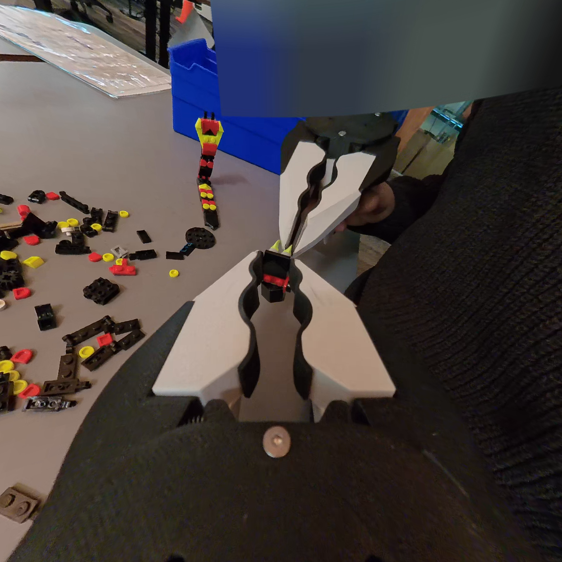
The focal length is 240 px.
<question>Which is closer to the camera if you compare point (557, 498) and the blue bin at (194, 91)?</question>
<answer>Point (557, 498).</answer>
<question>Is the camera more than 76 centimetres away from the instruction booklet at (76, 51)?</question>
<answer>No.</answer>
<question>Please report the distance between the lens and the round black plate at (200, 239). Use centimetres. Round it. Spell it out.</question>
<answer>Twenty-six centimetres.</answer>
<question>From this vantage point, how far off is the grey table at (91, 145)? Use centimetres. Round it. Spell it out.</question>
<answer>Twenty-nine centimetres.</answer>
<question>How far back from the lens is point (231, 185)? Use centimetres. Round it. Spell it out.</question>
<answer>Thirty-six centimetres.</answer>
